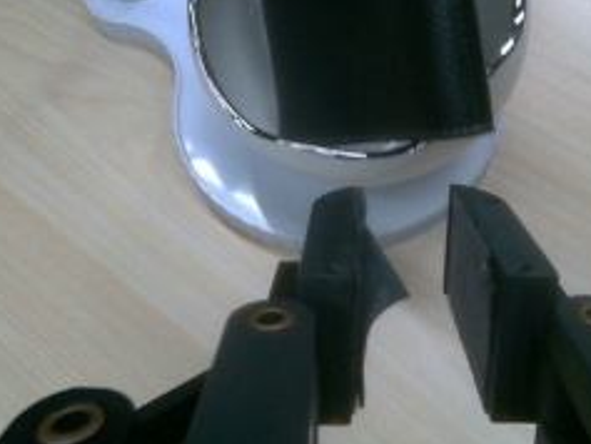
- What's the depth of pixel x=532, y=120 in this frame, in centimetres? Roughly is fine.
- 26 centimetres, roughly.
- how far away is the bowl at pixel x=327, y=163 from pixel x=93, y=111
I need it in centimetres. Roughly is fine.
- The distance is about 16 centimetres.
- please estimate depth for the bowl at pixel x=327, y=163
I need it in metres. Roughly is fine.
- It's roughly 0.21 metres from the lens.
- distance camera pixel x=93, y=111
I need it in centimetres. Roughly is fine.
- It's about 31 centimetres away.
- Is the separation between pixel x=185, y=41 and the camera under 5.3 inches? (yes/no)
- No
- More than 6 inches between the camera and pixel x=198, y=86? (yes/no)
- Yes
